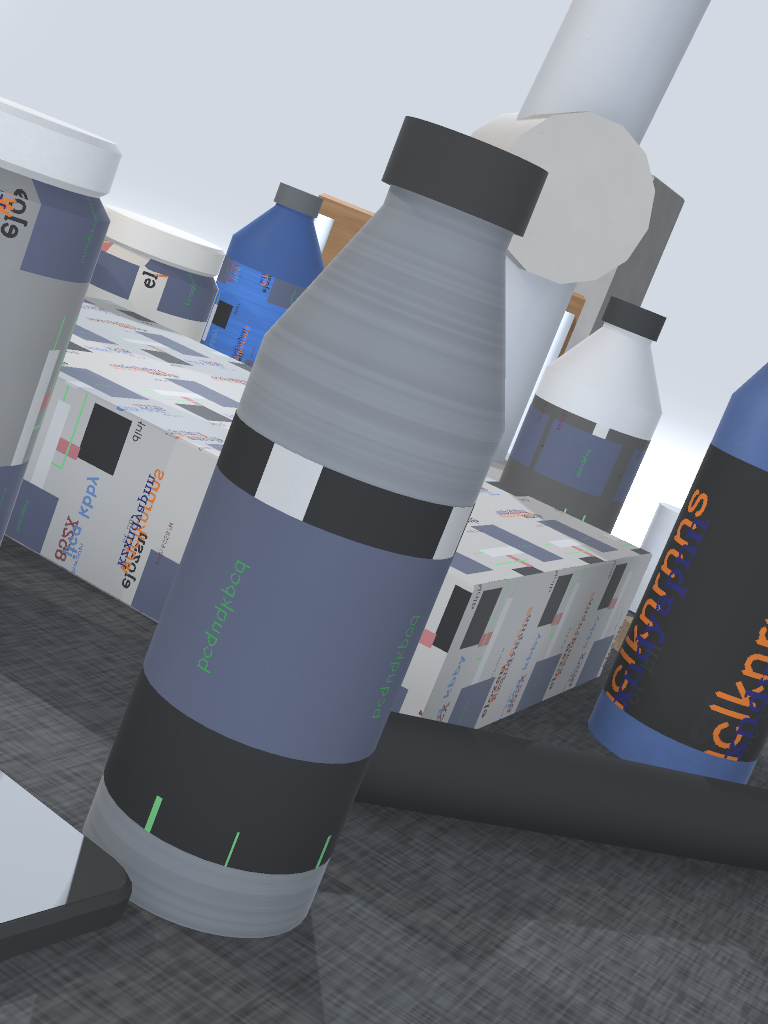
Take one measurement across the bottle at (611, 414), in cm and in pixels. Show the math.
Physical span: about 6.2 cm
Edge pixels: (539, 383), (653, 432)
Span in the image = sqrt((653 - 539)^2 + (432 - 383)^2) = 124 px
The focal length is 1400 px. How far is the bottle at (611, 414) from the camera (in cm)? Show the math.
Distance = focal length * physical span / span in the image = 1400 * 6.2 / 124 = 70.0 cm
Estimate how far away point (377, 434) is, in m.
0.26
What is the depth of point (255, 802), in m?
0.27
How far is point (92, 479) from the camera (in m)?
0.45
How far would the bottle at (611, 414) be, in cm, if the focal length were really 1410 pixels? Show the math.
Distance = focal length * physical span / span in the image = 1410 * 6.2 / 124 = 70.5 cm
